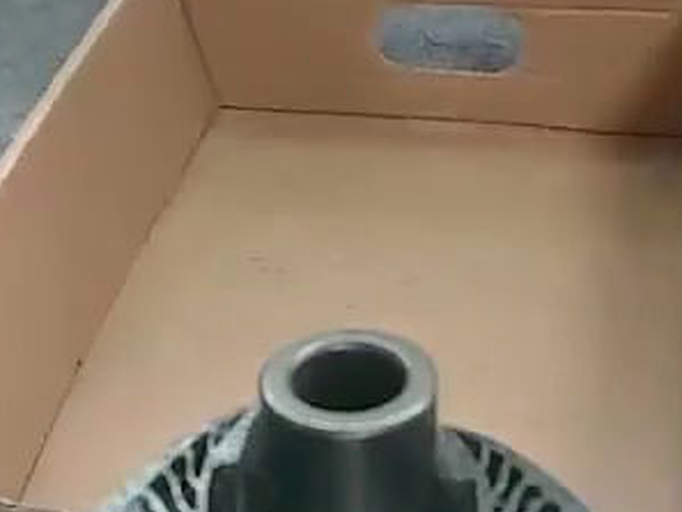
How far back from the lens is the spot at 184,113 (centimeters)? ~35.7 cm.
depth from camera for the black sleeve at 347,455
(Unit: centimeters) ~10.4 cm.
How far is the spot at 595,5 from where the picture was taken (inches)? ~12.2 in.
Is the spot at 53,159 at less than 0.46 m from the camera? Yes.
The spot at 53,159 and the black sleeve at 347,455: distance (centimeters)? ~20.4 cm.
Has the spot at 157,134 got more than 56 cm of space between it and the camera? No.
